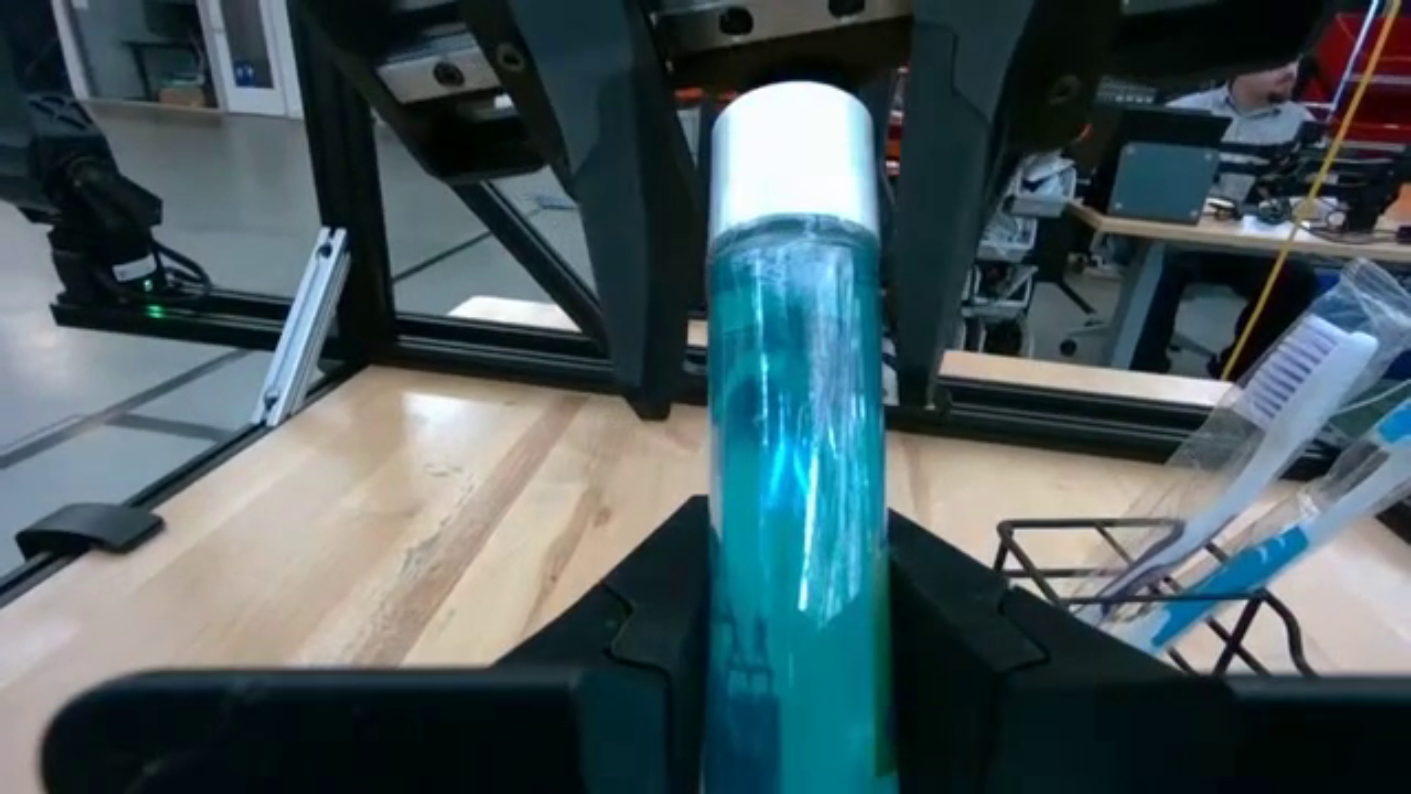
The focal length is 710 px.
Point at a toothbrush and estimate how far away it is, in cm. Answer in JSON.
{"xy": [1310, 371], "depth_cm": 18.1}
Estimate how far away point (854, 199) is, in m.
0.086
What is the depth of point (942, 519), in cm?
42.3
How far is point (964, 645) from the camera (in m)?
0.063
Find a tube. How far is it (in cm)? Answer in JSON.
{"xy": [801, 638], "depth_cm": 7.1}
